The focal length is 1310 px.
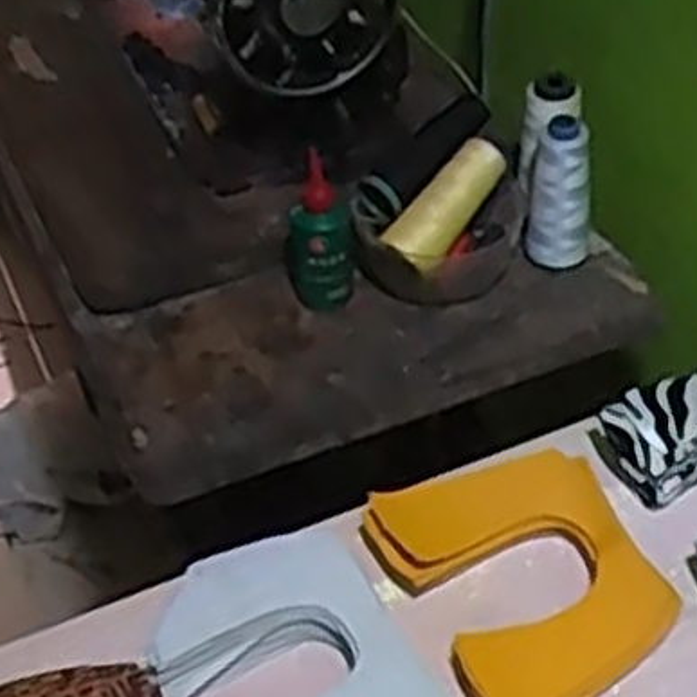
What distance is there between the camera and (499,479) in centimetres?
76.7

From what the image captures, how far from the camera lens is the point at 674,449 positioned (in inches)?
29.86

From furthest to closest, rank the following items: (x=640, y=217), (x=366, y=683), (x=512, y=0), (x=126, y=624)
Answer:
(x=512, y=0)
(x=640, y=217)
(x=126, y=624)
(x=366, y=683)

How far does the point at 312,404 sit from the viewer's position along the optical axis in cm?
88.1

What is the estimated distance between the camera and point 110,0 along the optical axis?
1274mm

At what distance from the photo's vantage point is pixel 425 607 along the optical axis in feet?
2.410

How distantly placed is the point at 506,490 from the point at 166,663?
214 millimetres

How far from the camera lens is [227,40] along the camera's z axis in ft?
3.127

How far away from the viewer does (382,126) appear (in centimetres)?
105.3

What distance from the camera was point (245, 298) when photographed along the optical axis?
0.963 meters

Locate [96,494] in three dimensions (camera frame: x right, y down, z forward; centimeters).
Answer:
(-32.5, 19.0, 173.4)

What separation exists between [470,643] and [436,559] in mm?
53

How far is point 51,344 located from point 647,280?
4.371ft

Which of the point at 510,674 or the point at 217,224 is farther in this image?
the point at 217,224

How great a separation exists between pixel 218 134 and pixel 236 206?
8.3 centimetres

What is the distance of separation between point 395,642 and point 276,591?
0.071 m

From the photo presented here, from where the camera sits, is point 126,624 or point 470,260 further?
point 470,260

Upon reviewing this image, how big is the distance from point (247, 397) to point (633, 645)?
1.064 ft

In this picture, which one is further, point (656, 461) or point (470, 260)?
point (470, 260)

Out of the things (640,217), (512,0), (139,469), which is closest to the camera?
(139,469)

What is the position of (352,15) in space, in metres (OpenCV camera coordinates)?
(0.003, -0.242, 0.962)

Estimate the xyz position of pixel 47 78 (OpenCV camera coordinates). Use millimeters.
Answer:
(-262, -236, 1182)

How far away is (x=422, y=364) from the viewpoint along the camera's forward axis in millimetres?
878
